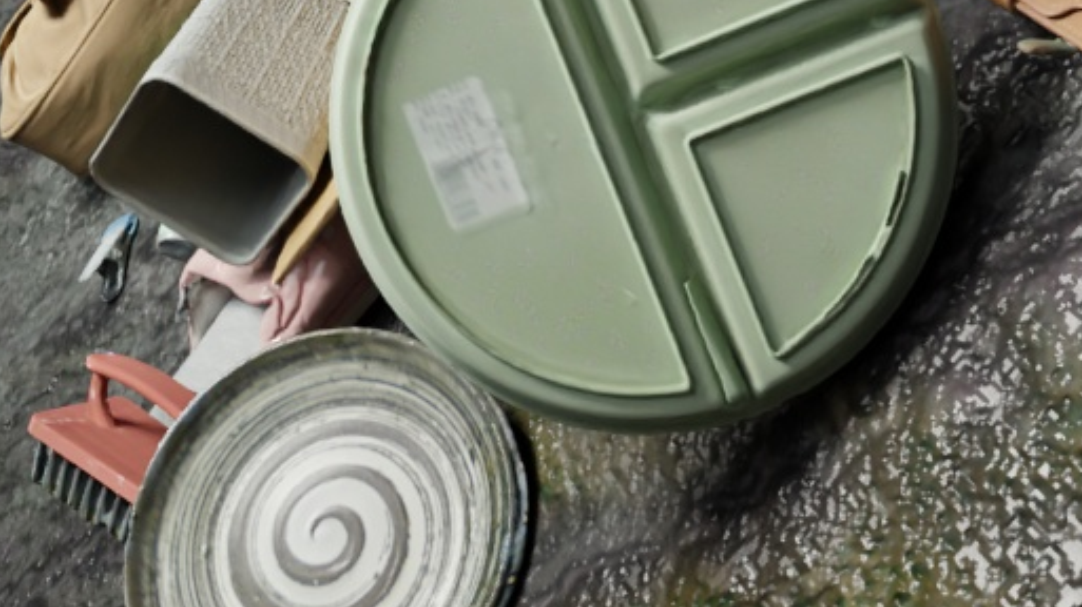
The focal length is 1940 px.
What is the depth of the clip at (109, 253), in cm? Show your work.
Endpoints: (140, 221), (99, 291)
True size: about 4.8 cm
Size in pixels = sqrt((140 - 99)^2 + (291 - 221)^2) = 81 px
Distance = focal length * true size / size in pixels = 1940 * 4.8 / 81 = 115.0 cm
